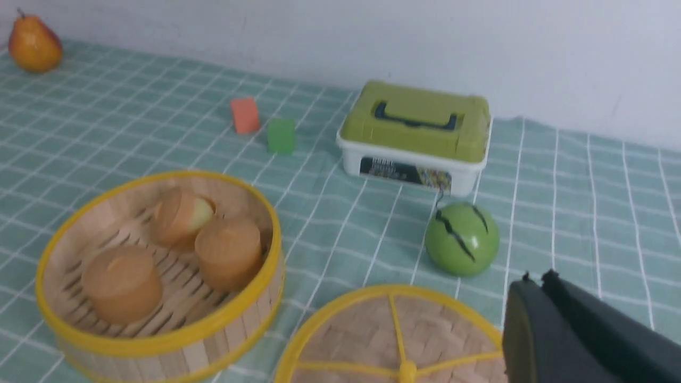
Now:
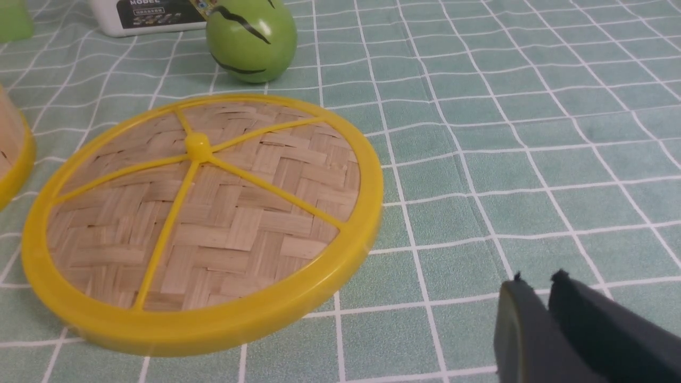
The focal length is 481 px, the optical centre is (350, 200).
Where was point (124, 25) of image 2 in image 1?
[361, 171]
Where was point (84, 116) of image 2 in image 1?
[320, 262]
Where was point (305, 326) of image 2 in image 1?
out of view
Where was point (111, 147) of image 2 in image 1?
[340, 321]
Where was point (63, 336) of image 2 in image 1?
out of view
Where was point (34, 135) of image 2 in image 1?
[285, 270]
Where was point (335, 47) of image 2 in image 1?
[527, 252]
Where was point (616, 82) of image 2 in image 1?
out of view
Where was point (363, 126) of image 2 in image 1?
hidden
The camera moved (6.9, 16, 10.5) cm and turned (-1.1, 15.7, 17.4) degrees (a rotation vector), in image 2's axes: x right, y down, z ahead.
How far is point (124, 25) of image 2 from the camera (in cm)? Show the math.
Match in image 1: (361, 171)
Lens distortion: small
Corrected for the turn = (361, 171) rotated by (1.1, -15.7, -17.4) degrees = (217, 179)
Shift in y = 179 - 25 = 154 px
Pixels from centre = 179 - 200 = -21 px
Depth = (focal length * move down - pixels from centre * move ahead) / shift = (481 * 16 - (-21) * 10.5) / 154 = (7696 - (-220.5)) / 154 = 7916.5 / 154 = 51.4 cm
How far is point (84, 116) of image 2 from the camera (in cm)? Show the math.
Match in image 1: (320, 262)
Lens distortion: small
Corrected for the turn = (320, 262) rotated by (1.1, -15.7, -17.4) degrees = (204, 283)
Shift in y = 283 - 116 = 167 px
Pixels from centre = 283 - 200 = 83 px
Depth = (focal length * move down - pixels from centre * move ahead) / shift = (481 * 16 - 83 * 10.5) / 167 = (7696 - 871.5) / 167 = 6824.5 / 167 = 40.9 cm
